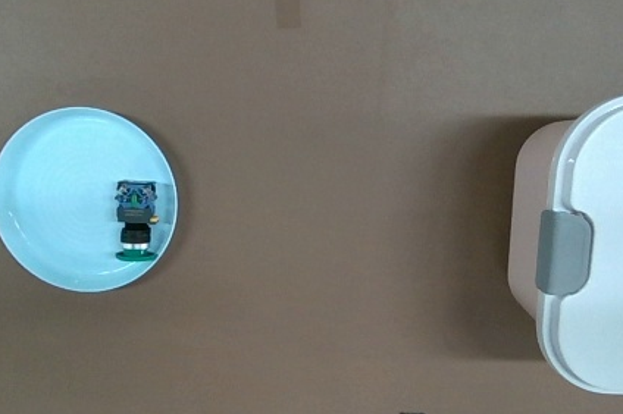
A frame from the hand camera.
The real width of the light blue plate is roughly 18.4 centimetres.
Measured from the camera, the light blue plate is 57.0 centimetres away.
